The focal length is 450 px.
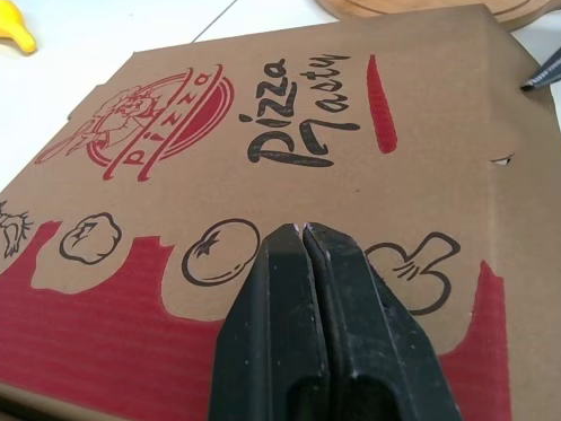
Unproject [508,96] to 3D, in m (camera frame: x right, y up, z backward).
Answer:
(0.081, 0.040, -0.160)

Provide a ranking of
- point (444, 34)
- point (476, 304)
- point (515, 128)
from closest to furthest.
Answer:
point (476, 304) → point (515, 128) → point (444, 34)

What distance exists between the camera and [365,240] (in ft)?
0.38

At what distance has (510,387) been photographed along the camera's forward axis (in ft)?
0.29

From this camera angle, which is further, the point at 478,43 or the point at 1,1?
the point at 1,1

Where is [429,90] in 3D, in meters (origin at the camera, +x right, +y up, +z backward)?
(0.052, 0.042, -0.158)

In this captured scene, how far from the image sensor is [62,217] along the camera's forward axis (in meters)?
0.16

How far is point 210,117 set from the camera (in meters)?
0.18

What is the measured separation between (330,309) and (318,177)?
0.07 meters

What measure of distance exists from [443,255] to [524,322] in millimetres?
21

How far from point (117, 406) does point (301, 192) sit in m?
0.07

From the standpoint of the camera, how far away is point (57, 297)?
0.431ft

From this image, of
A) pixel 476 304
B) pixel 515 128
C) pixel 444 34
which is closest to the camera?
pixel 476 304

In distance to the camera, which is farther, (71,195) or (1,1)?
(1,1)

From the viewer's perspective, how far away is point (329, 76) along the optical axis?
0.18 m

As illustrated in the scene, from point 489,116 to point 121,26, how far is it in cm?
31.7

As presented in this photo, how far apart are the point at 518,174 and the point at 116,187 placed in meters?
0.13

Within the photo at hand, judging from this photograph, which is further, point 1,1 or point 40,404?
point 1,1

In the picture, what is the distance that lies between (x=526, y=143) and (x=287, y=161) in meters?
0.07

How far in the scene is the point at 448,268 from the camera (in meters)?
0.11

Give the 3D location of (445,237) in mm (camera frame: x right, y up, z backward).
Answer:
(40, -7, -112)

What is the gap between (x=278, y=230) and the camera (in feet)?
0.33

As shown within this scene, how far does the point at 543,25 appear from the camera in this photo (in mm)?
332
